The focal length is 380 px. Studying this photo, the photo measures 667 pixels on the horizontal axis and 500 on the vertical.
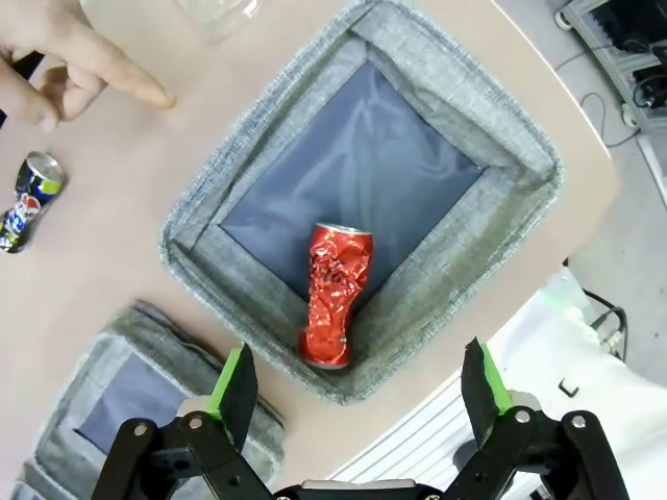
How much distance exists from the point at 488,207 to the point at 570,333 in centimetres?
26.9

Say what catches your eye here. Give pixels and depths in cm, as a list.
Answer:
- basket (199,223): 31.1 cm
- red can (334,295): 31.6 cm

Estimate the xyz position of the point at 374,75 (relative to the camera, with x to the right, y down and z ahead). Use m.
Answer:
(0.036, -0.165, 0.320)

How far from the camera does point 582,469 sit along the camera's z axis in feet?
0.230

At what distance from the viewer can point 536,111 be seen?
34.0cm

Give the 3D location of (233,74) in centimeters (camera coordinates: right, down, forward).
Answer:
(-9.6, -17.2, 32.3)

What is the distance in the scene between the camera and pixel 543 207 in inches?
10.46

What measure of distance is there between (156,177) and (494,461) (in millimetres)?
361

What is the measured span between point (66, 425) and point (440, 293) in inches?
19.37

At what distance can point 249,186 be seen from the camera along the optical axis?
33.6cm

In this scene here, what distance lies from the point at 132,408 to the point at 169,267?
0.751 feet

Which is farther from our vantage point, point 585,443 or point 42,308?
point 42,308

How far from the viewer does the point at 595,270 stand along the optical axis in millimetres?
1274

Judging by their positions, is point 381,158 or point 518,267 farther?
point 518,267

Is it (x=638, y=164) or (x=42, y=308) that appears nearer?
(x=42, y=308)

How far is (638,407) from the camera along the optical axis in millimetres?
285

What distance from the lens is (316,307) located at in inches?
12.47

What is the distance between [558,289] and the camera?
51.7cm
